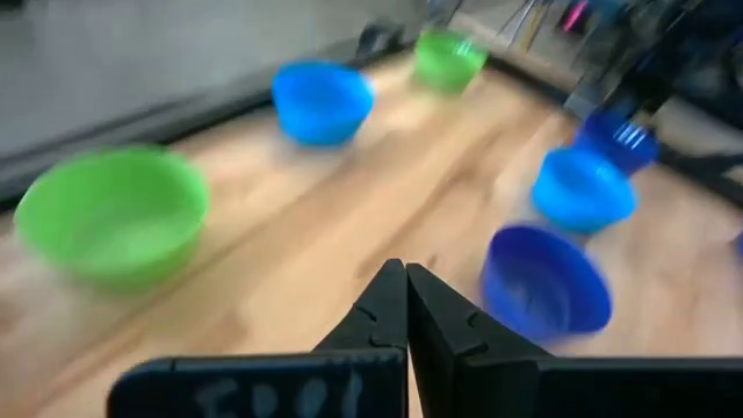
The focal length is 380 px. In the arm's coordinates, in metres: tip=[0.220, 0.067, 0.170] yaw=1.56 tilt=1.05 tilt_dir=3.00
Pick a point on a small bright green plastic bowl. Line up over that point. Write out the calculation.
Small bright green plastic bowl: at (112, 210)
Going straight down, the gripper lands at: (332, 410)
Error right in the picture ≈ -0.185 m
Error up in the picture ≈ 0.134 m
Picture right, in the arm's axes = (cos(yaw), sin(yaw)) = (cos(1.56), sin(1.56)) = (0.011, 1.000)
Picture up, in the arm's axes = (-sin(yaw), cos(yaw)) = (-1.000, 0.011)
Move = error right * picture right + error up * picture up = -0.185 * (0.011, 1.000) + 0.134 * (-1.000, 0.011) = (-0.136, -0.184) m
New position = tip + move = (0.220, 0.067) + (-0.136, -0.184) = (0.084, -0.117) m
Length of the move = sqrt((-0.136)^2 + (-0.184)^2) = 0.229 m
Lined up to begin with (within 0.02 m)? 0.229 >= 0.02, so no
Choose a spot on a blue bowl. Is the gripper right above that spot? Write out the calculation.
Blue bowl: at (323, 98)
Going straight down, the gripper lands at: (332, 410)
Error right in the picture ≈ -0.035 m
Error up in the picture ≈ 0.323 m
Picture right, in the arm's axes = (cos(yaw), sin(yaw)) = (cos(1.56), sin(1.56)) = (0.011, 1.000)
Picture up, in the arm's axes = (-sin(yaw), cos(yaw)) = (-1.000, 0.011)
Move = error right * picture right + error up * picture up = -0.035 * (0.011, 1.000) + 0.323 * (-1.000, 0.011) = (-0.323, -0.031) m
New position = tip + move = (0.220, 0.067) + (-0.323, -0.031) = (-0.103, 0.036) m
Length of the move = sqrt((-0.323)^2 + (-0.031)^2) = 0.324 m
Lined up (within 0.02 m)? 0.324 >= 0.02, so no
